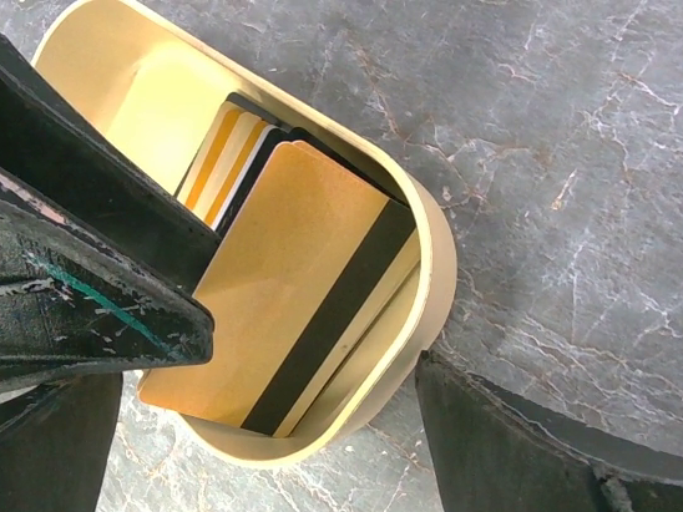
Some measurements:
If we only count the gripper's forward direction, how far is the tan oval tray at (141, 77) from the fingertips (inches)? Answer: about 5.8 in
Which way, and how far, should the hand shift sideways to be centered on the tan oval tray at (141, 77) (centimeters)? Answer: left by 5.7 cm
